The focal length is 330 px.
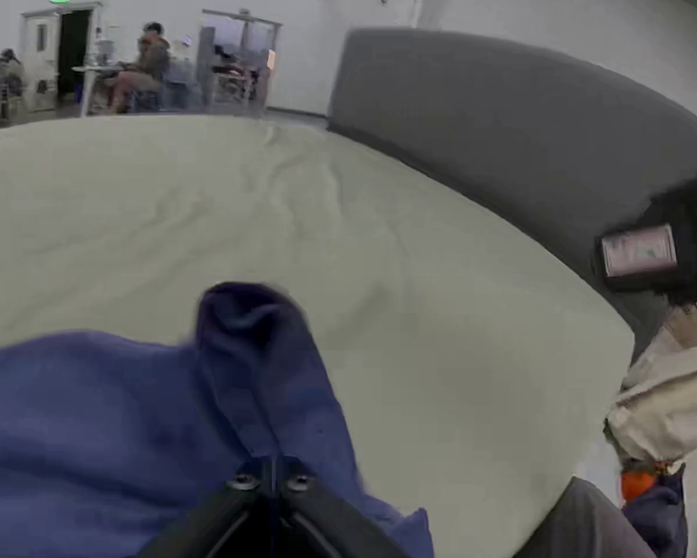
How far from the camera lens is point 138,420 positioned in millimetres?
112

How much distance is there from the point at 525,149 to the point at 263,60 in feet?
24.146

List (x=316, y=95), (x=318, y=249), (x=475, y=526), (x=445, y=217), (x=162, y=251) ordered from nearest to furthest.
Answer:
(x=475, y=526) < (x=162, y=251) < (x=318, y=249) < (x=445, y=217) < (x=316, y=95)

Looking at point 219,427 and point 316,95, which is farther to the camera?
point 316,95

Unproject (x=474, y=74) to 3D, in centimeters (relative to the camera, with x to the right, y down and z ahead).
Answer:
(40.5, -60.5, 84.7)

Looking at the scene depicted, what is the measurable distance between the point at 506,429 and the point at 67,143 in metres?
0.923

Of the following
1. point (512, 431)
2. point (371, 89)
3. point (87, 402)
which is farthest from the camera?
point (371, 89)

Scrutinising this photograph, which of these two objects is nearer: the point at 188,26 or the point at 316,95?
the point at 188,26

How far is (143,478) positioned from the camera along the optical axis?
3.78 inches

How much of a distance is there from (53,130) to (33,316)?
3.001 feet

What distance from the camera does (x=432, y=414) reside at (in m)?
0.212

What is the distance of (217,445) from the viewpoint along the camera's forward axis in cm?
11.6

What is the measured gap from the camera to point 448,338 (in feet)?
0.959

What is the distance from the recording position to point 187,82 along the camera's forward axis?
16.239 ft

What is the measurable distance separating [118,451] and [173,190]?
0.386 meters

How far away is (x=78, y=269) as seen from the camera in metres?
0.213

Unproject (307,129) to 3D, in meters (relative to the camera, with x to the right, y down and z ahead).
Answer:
(-0.144, -0.626, 1.292)

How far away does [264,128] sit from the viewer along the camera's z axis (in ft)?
3.461

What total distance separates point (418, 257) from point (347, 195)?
0.673 feet

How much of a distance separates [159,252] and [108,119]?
983 mm

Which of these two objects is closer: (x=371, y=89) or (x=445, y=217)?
(x=445, y=217)

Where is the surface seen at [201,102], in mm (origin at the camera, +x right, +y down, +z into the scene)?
(-2656, -3565, 5489)

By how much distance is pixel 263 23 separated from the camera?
5.627 meters
